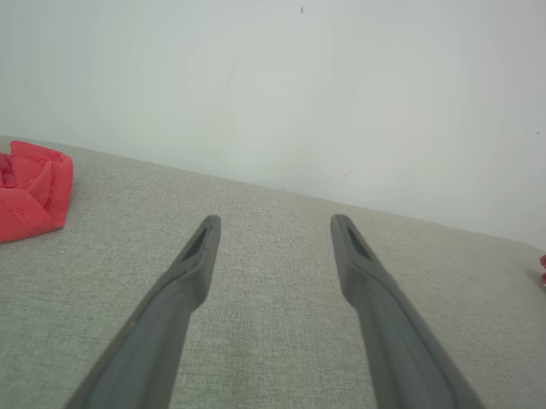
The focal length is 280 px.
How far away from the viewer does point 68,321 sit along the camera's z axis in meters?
0.157

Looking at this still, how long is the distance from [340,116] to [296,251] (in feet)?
1.150

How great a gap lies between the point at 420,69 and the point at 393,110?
8.0cm

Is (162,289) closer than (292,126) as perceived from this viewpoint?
Yes

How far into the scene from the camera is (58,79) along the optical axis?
0.458 metres

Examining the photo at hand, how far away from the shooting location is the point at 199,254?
86 millimetres

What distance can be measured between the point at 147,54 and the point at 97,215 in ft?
1.096

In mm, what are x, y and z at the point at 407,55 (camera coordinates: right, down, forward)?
(238, -262, 492)

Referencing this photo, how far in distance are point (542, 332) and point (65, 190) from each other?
1.570ft

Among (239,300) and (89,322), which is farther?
(239,300)

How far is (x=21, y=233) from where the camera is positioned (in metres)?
0.195

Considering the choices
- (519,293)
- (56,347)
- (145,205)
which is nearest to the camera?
(56,347)

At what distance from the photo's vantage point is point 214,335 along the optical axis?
17.3 centimetres

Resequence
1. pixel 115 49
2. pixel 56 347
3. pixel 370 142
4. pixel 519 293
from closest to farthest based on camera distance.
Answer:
pixel 56 347 < pixel 519 293 < pixel 115 49 < pixel 370 142

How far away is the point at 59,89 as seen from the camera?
46.5cm

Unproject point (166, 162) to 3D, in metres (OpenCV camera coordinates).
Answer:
(-0.203, -0.080, 0.538)

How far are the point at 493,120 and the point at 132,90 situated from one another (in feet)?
2.289

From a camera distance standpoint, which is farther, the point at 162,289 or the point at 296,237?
the point at 296,237

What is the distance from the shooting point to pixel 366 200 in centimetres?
61.9

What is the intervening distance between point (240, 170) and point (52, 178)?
13.92 inches

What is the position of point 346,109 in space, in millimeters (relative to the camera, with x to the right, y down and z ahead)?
(139, -178, 526)

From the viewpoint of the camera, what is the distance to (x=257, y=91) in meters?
0.496

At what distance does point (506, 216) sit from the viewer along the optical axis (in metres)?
0.674
